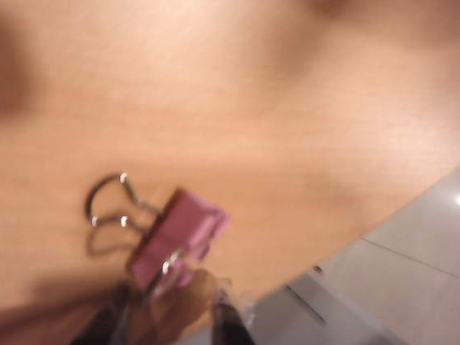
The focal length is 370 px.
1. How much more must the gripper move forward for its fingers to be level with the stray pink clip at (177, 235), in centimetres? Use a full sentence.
To be level with the stray pink clip at (177, 235), the gripper must still advance 1.2 cm.
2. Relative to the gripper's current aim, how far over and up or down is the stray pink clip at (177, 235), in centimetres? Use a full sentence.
To center the stray pink clip at (177, 235) on the tool axis, the gripper moves 0.1 cm to the right and 1.0 cm up.
